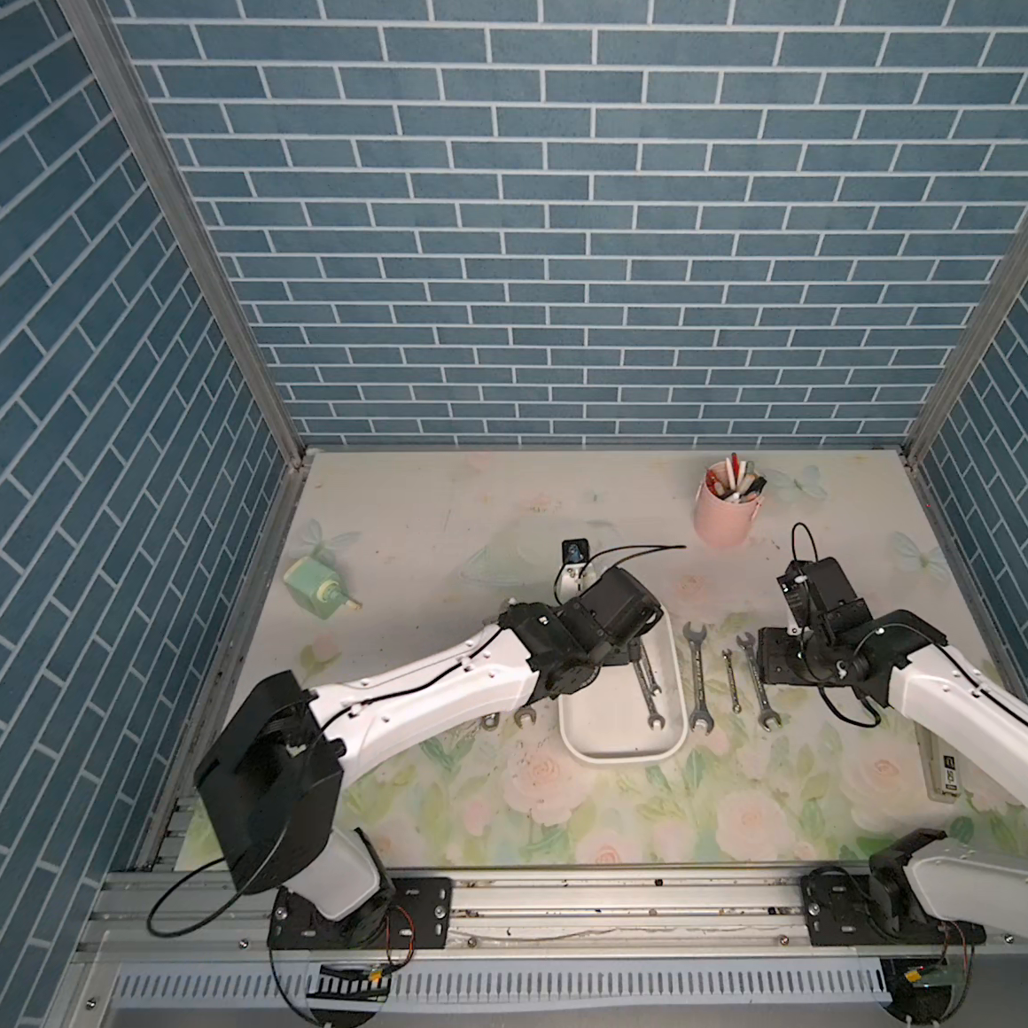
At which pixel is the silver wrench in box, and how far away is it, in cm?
(768, 717), 90.6 cm
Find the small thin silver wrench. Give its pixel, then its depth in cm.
(737, 707), 91.2 cm
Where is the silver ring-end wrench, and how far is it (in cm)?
(655, 720), 89.6 cm
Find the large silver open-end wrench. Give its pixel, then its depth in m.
(703, 712), 0.909 m
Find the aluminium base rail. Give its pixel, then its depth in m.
(217, 915), 0.360 m
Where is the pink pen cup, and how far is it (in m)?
(728, 503), 1.007 m
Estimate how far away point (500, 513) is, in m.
1.136
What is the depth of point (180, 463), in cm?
92.1
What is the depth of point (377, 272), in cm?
98.7
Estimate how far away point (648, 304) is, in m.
1.027
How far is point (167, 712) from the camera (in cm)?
89.7
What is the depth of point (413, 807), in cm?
82.9
